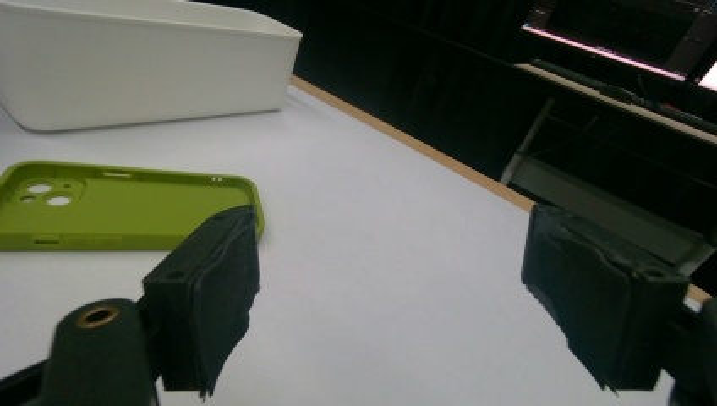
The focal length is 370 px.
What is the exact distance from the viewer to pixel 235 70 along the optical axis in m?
0.380

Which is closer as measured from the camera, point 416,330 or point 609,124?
point 416,330

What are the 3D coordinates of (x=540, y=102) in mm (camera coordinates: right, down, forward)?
(819, -451, 1642)

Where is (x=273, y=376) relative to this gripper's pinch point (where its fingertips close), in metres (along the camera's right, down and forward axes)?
(-0.050, 0.079, 0.068)

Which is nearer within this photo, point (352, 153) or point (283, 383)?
point (283, 383)

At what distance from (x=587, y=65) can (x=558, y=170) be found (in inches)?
17.52

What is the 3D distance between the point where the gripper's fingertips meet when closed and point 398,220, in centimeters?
22.3

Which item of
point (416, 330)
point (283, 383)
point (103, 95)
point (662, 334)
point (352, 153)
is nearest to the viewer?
point (662, 334)

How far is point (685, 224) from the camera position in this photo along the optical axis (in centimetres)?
166.1

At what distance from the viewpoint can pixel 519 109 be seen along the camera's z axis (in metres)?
1.704

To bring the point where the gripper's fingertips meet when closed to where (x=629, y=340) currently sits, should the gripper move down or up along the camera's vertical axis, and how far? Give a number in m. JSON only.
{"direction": "down", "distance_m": 0.018}

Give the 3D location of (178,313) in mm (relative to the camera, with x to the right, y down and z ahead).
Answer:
(-31, 19, 63)

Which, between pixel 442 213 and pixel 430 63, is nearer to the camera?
pixel 442 213

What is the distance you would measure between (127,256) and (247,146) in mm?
177

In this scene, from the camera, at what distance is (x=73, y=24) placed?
258 mm

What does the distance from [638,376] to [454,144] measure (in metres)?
1.937

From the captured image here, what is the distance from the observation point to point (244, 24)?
45.9 cm

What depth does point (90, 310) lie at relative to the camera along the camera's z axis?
0.198 feet

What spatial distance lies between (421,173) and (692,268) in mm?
1538

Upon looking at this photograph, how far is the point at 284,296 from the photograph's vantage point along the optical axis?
0.223m

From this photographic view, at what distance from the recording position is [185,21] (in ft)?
1.334

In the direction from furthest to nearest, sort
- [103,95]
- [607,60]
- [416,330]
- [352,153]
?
1. [607,60]
2. [352,153]
3. [103,95]
4. [416,330]

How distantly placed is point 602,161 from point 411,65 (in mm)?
1031

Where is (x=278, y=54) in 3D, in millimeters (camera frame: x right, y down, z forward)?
(-88, -164, 408)

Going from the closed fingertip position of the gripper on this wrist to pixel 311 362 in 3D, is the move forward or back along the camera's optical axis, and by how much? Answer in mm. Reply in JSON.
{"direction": "forward", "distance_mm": 80}

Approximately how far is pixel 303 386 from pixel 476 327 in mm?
125

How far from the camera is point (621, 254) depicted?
0.069 m
